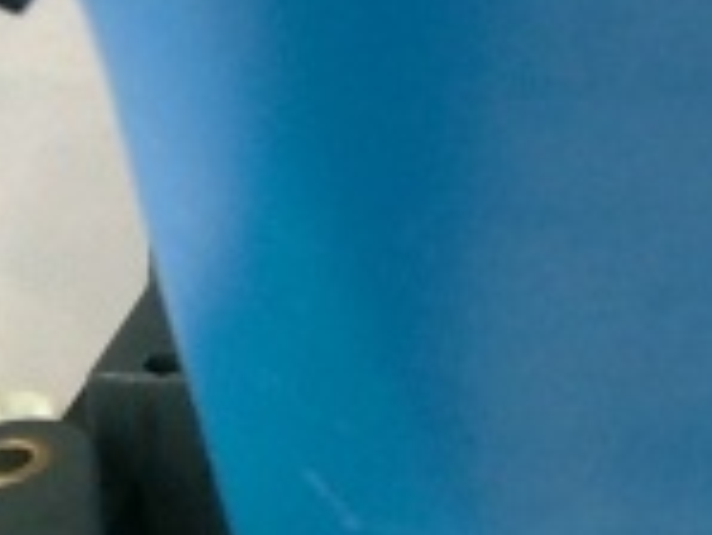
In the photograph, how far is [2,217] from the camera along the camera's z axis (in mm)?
487

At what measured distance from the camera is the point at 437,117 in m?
0.045

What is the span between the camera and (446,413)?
56 mm

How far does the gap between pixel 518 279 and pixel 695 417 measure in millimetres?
13

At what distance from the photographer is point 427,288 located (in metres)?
0.050

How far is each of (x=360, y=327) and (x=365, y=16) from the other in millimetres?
17

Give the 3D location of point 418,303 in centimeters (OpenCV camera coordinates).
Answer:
(0.3, 0.2, 5.1)

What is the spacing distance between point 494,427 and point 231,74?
0.076 feet

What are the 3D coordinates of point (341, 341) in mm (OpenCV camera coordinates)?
(-1, 4, 54)

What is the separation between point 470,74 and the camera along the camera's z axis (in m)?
0.043

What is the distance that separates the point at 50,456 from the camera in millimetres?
76

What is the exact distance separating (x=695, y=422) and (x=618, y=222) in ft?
0.045

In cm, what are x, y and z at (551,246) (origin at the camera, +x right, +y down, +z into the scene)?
(0.9, -0.1, 4.8)

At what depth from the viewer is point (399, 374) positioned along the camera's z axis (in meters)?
0.055

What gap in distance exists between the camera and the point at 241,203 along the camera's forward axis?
0.169 feet

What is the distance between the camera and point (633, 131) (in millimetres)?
43
